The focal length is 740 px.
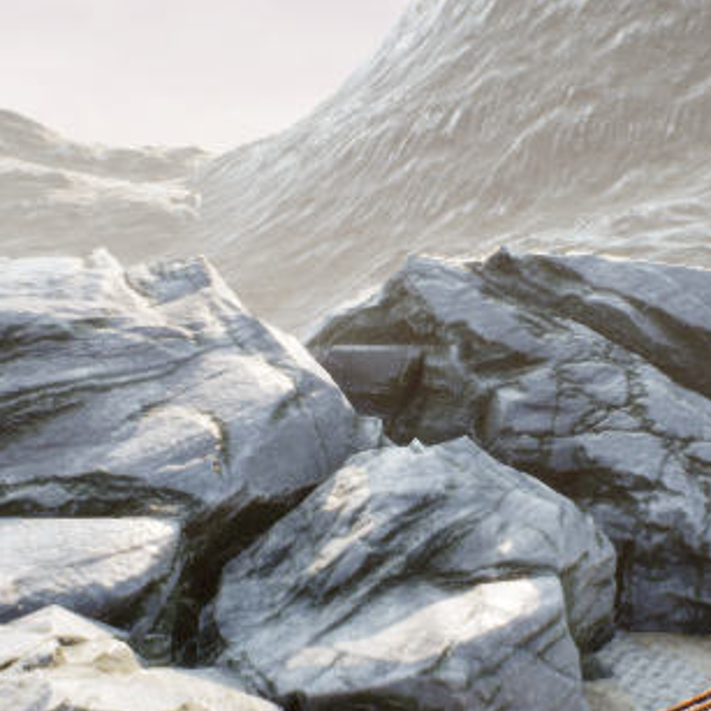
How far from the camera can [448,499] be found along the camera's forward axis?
14072mm

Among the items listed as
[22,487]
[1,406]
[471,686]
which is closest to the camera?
[471,686]

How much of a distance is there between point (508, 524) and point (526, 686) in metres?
3.21

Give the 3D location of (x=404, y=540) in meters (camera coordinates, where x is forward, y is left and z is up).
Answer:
(13.27, -0.90, -3.28)

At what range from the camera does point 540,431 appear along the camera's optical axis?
55.0 ft

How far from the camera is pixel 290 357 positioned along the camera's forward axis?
1693 cm

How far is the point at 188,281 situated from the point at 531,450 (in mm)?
10013

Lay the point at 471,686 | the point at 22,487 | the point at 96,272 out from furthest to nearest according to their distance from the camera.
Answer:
the point at 96,272
the point at 22,487
the point at 471,686

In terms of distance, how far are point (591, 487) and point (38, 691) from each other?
463 inches

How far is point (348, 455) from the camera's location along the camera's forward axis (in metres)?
16.2

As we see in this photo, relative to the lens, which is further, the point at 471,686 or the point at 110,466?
the point at 110,466

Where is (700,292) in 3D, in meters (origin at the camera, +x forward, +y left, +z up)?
(20.22, -9.78, 1.77)

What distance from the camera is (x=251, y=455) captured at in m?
14.0

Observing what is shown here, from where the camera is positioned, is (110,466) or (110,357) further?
(110,357)

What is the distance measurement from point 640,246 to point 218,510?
4087 centimetres

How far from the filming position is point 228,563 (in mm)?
14024

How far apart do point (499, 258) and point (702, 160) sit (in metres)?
64.2

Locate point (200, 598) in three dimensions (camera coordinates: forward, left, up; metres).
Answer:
(13.67, 2.72, -4.33)

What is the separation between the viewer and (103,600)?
1066cm

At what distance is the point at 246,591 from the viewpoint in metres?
13.2

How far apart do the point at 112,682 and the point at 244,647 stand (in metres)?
3.27

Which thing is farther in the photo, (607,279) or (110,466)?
(607,279)

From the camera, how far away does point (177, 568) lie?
12.2 m
